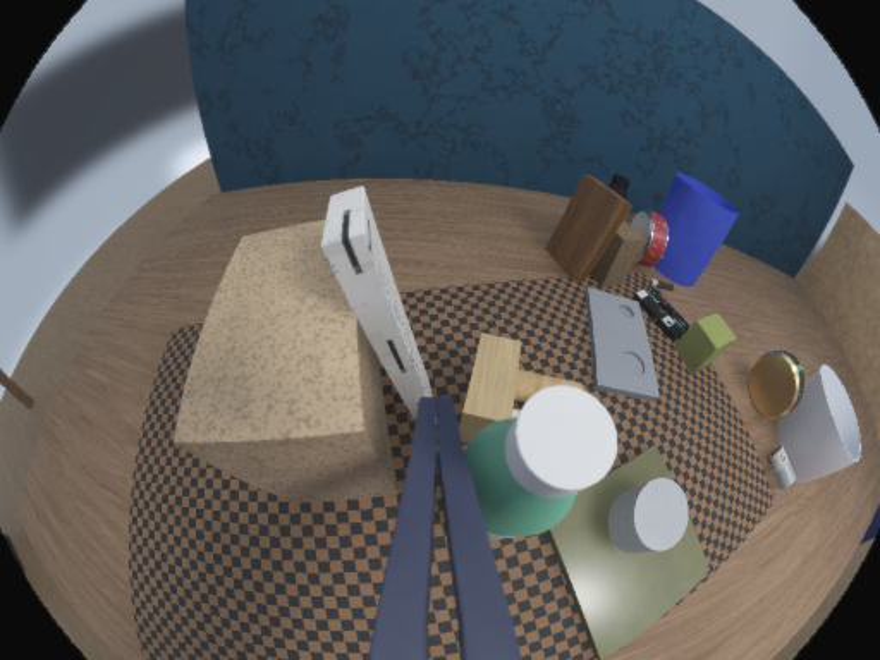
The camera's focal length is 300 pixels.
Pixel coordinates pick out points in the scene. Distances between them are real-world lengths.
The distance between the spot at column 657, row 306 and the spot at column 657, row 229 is 11.3 centimeters.
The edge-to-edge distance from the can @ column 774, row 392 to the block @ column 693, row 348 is 5.6 centimeters.
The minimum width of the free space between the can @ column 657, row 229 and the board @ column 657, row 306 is 4.1 centimeters.
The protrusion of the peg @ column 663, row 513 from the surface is 3.4 centimeters.
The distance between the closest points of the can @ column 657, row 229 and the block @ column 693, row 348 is 11.7 centimeters.
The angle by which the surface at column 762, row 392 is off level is 90 deg.
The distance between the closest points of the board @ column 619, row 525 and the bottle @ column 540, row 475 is 1.8 centimeters.
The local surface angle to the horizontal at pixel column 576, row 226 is 76 deg.
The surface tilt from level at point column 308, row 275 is 0 deg.
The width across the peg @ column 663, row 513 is 5.4 centimeters.
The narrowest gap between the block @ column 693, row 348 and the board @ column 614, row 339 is 4.9 centimeters.
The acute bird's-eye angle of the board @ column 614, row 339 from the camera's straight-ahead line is 12 deg.
